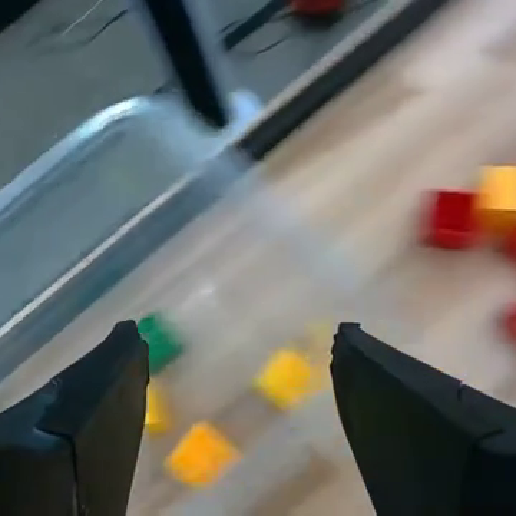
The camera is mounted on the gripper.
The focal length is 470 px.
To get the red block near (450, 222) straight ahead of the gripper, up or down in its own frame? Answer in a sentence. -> In the tool frame, pointing straight at the red block near (450, 222) requires the gripper to move down.
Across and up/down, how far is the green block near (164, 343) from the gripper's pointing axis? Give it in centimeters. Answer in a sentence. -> To line the gripper up with the green block near (164, 343) in its own frame, it should move 3.5cm to the left and 10.8cm down.
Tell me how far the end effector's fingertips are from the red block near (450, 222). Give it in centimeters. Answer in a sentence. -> The Euclidean distance from the gripper fingertips to the red block near (450, 222) is 24.2cm.
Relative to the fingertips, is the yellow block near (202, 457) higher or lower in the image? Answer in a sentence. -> In the image, the yellow block near (202, 457) appears lower than the fingertips.
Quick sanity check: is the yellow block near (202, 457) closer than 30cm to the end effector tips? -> Yes.
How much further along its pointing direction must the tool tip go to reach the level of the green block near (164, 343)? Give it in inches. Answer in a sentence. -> To be level with the green block near (164, 343), the gripper must still advance 7.4in.
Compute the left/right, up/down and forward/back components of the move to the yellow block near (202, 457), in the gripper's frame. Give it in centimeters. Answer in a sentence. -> In gripper coordinates, the offset from the fingertips to the yellow block near (202, 457) is 0.8cm to the left, 14.9cm down and 12.4cm forward.
